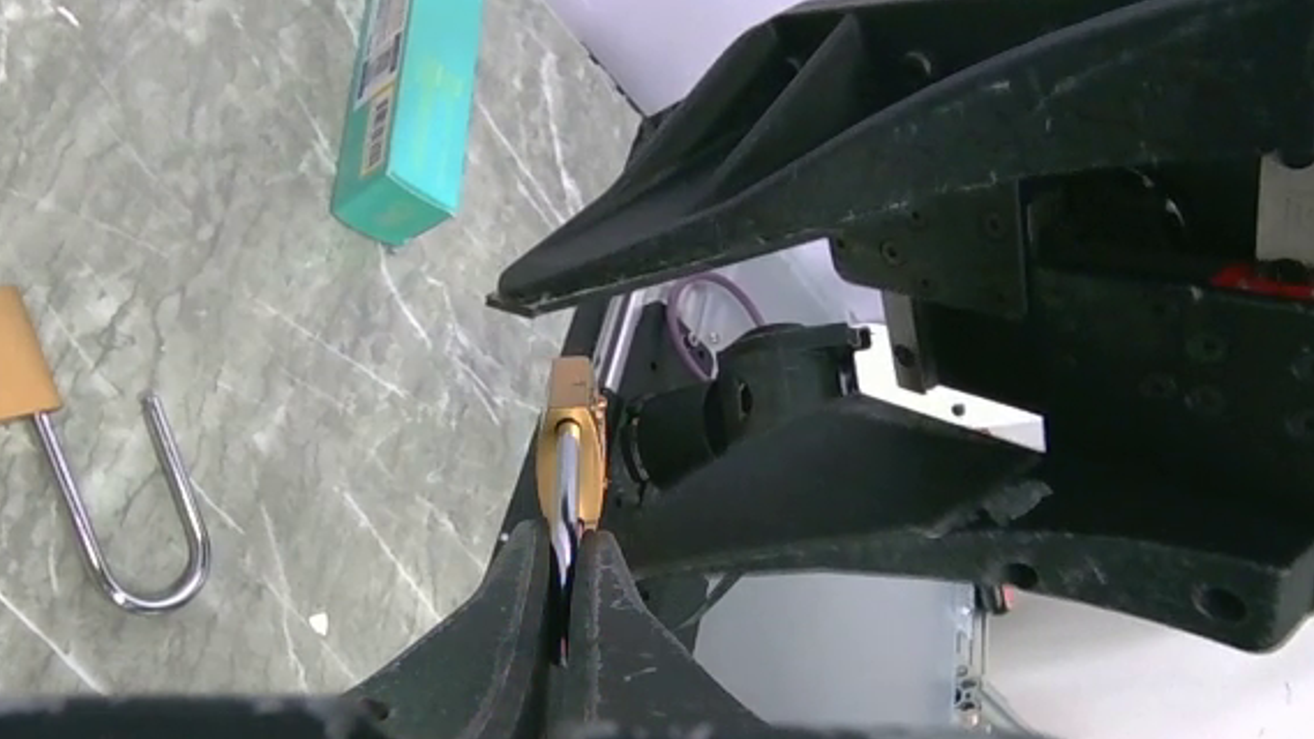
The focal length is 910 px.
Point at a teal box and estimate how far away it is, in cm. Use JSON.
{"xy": [405, 146], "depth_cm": 40.7}
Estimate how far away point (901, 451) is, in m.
0.19
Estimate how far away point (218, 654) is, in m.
0.35
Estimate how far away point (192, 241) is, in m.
0.37
